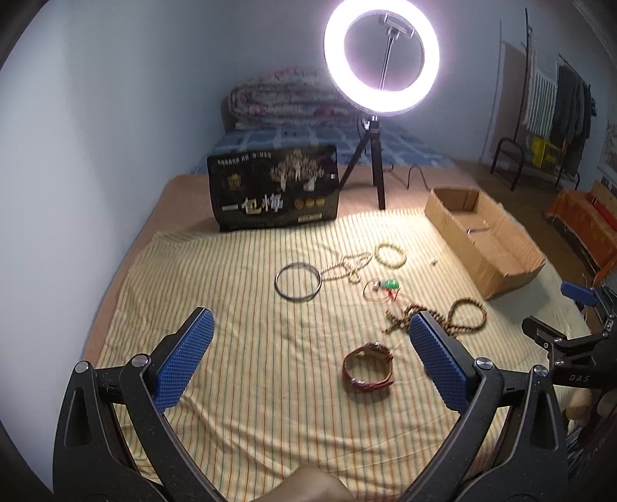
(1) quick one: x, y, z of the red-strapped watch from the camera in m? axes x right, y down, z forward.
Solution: 0.075, 0.123, 0.250
